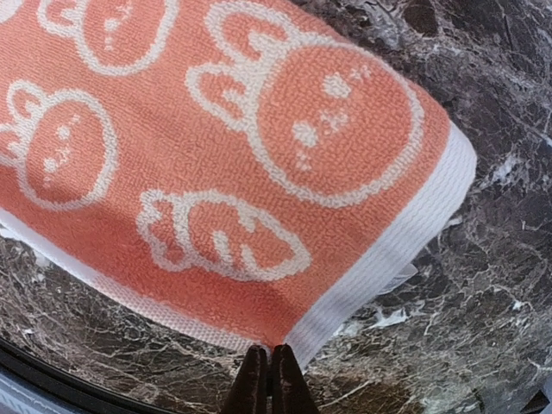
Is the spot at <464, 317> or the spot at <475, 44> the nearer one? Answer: spot at <475, 44>
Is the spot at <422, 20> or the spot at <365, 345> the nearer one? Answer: spot at <422, 20>
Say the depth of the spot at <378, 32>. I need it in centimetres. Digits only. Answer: 9.1
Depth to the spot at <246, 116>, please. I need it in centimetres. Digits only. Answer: 9.5
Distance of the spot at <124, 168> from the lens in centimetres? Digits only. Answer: 9.9
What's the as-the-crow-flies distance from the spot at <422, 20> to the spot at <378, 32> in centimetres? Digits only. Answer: 2.1
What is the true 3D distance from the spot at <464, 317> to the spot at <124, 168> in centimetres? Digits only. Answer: 18.1
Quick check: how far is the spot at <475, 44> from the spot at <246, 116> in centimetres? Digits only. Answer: 10.2
